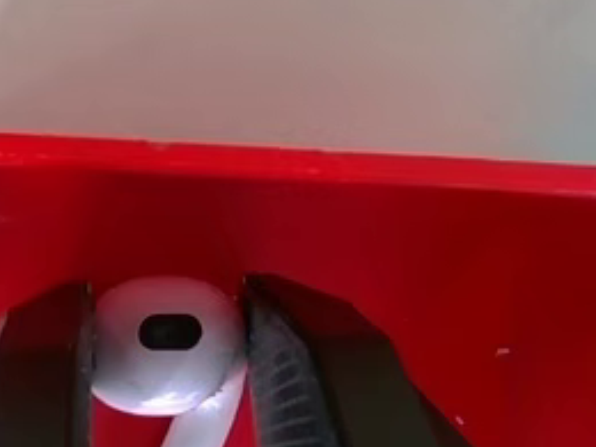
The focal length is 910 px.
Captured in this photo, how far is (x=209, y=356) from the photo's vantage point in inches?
3.76

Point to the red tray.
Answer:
(500, 349)

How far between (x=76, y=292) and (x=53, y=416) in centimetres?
2.1

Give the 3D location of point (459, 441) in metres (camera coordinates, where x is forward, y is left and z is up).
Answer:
(0.073, -0.012, -0.017)

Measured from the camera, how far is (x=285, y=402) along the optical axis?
8.4 cm

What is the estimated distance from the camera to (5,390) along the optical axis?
7.0 cm

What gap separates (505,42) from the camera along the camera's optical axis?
12.0cm

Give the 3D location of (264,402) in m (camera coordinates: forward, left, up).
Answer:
(0.092, 0.004, -0.018)

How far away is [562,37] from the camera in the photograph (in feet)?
0.403

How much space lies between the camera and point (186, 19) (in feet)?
0.353

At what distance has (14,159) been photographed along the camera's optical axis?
0.091 metres

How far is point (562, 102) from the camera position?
12.3 centimetres
